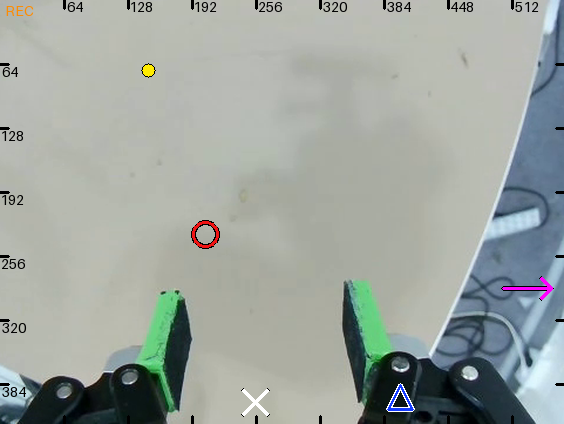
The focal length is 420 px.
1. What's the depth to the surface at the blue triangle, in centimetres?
~8.8cm
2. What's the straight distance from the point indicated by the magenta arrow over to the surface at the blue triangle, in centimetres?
~163.2cm
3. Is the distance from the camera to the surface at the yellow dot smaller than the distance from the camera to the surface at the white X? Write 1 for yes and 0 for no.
1
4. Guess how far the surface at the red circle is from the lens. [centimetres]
~36.7cm
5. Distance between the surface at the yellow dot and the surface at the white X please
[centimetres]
~33.7cm
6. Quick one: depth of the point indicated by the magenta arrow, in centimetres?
~136.3cm
